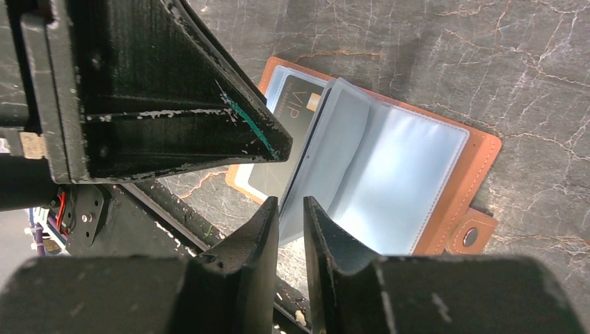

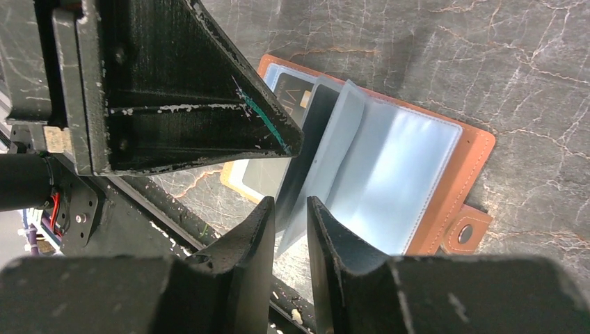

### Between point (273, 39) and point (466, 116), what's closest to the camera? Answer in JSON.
{"value": "point (466, 116)"}

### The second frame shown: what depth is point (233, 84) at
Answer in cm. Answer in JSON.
{"value_cm": 11}

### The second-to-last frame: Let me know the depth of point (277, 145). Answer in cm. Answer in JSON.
{"value_cm": 13}

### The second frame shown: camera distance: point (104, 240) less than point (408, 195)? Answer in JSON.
{"value": false}

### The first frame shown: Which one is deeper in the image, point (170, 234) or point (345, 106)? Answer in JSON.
{"value": "point (170, 234)"}

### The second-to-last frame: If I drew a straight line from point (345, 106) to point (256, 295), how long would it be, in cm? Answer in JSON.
{"value_cm": 11}

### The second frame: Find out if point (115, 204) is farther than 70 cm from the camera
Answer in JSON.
{"value": false}

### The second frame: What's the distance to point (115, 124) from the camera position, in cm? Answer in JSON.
{"value_cm": 10}

